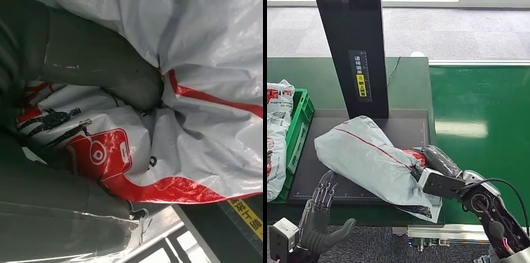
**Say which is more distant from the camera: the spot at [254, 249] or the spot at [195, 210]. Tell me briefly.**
That's the spot at [195, 210].

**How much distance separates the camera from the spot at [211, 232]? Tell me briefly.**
33.3 cm, roughly.

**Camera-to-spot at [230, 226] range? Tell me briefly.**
Around 33.3 cm.

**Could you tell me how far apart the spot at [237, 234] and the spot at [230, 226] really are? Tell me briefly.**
Roughly 1.4 cm in a straight line.

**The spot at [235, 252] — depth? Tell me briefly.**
I'd say 30.8 cm.

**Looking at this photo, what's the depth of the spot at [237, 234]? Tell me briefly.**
Estimated at 32.4 cm.

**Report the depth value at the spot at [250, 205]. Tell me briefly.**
About 34.9 cm from the camera.

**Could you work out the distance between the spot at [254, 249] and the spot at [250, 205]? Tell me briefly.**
Straight line: 6.7 cm.

